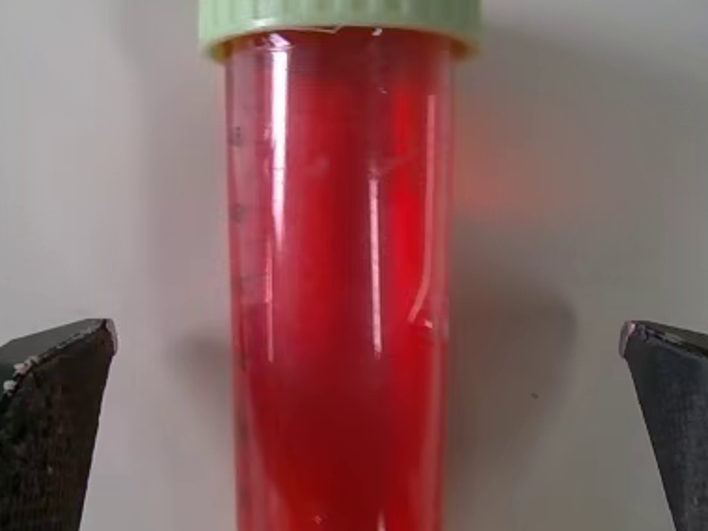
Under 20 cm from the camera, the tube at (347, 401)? Yes
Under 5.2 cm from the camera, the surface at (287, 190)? No
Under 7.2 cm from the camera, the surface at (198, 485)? No
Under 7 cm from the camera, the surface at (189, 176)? No
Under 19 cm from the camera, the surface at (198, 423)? Yes
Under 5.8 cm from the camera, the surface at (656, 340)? No
